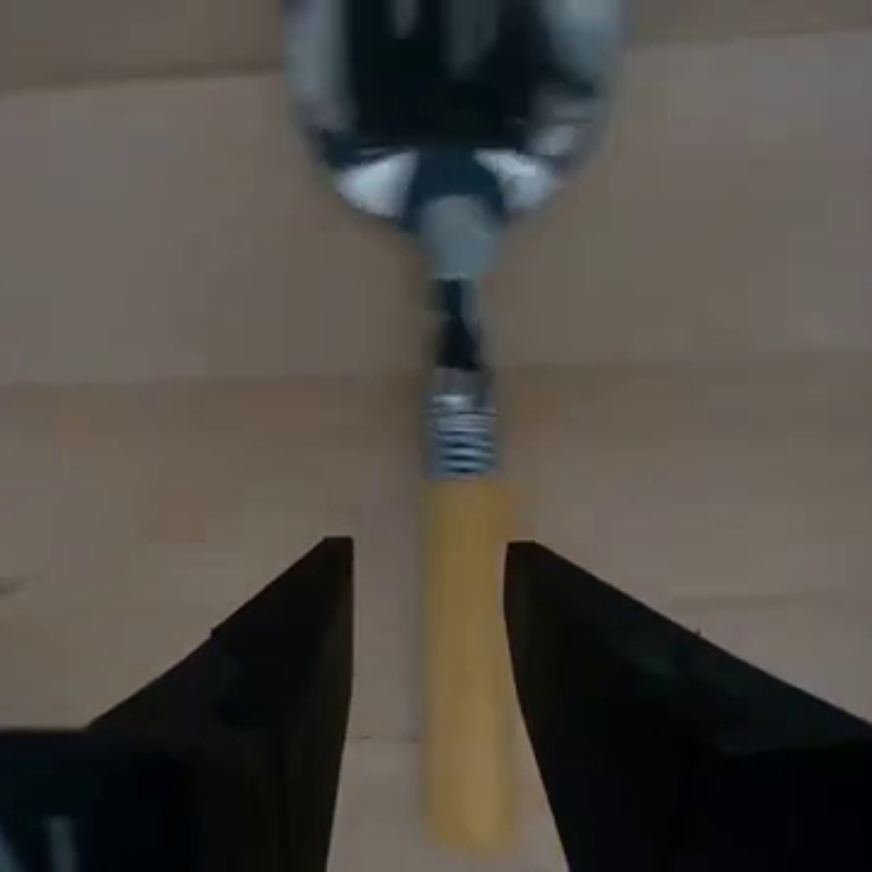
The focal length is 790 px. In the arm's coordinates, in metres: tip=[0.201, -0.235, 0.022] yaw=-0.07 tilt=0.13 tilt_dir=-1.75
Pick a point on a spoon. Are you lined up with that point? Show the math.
Spoon: pixel (463, 461)
Where the gripper would land: (425, 453)
Offset right in the picture ≈ 0.007 m
Offset up in the picture ≈ -0.002 m
Picture right, in the arm's axes = (cos(yaw), sin(yaw)) = (cos(-0.07), sin(-0.07)) = (0.998, -0.070)
Picture up, in the arm's axes = (-sin(yaw), cos(yaw)) = (0.070, 0.998)
Move = offset right × picture right + offset up × picture up = 0.007 × (0.998, -0.070) + (-0.002) × (0.070, 0.998) = (0.007, -0.002) m
Target = tip + move = (0.201, -0.235) + (0.007, -0.002) = (0.208, -0.237) m
Length of the move = √(0.007² + (-0.002)²) = 0.007 m
Lined up (within 0.02 m)? 0.007 < 0.02, so yes
